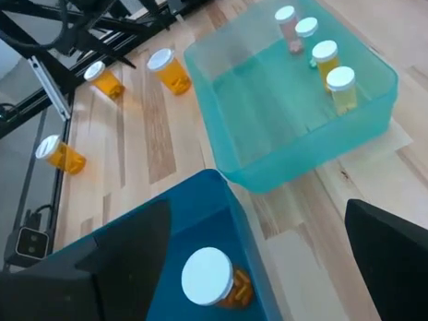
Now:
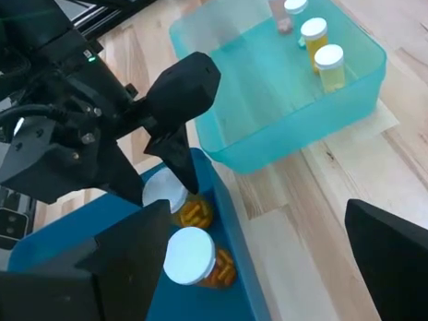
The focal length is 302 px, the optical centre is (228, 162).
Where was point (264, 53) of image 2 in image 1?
[276, 73]
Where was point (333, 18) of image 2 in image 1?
[343, 41]
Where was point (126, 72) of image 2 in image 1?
[142, 95]
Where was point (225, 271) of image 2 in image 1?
[242, 291]
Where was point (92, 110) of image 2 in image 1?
moved
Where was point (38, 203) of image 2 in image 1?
[58, 222]
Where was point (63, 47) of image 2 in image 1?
moved
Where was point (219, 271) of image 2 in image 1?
[236, 291]
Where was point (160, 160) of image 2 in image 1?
[176, 180]
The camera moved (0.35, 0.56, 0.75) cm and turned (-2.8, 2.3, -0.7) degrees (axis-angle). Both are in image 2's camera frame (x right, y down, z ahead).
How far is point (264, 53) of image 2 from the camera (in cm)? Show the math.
In image 1: (276, 73)
Lens distortion: small
Corrected for the turn = (276, 73) rotated by (2.8, -2.3, 0.7) degrees = (265, 58)
Disparity in y = 58 - 53 = 5 px, too small to triangulate
Depth: about 42.5 cm
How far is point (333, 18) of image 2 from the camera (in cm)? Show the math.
In image 1: (343, 41)
Lens distortion: small
Corrected for the turn = (343, 41) rotated by (2.8, -2.3, 0.7) degrees = (333, 27)
Disparity in y = 27 - 18 = 9 px, too small to triangulate
Depth: about 32.6 cm
